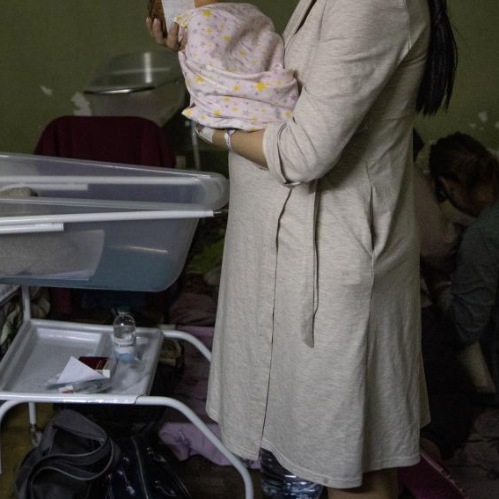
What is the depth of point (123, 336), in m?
2.38
